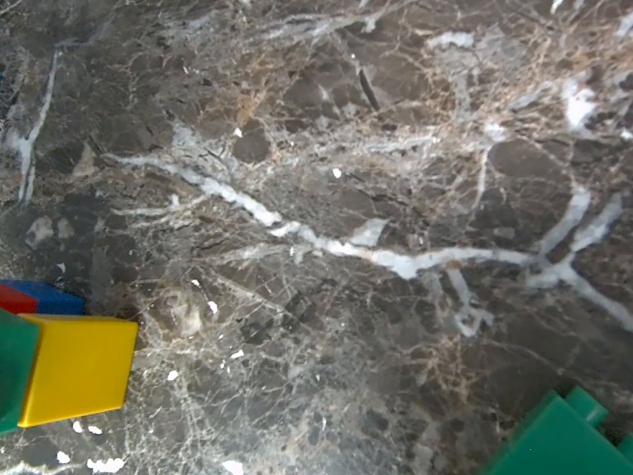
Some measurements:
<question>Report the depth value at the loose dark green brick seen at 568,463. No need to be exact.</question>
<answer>approximately 10 centimeters</answer>
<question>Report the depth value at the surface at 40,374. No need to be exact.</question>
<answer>approximately 15 centimeters</answer>
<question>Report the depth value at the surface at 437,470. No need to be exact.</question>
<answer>approximately 13 centimeters</answer>
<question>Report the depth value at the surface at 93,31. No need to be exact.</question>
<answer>approximately 22 centimeters</answer>
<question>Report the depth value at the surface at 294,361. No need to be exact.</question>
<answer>approximately 15 centimeters</answer>
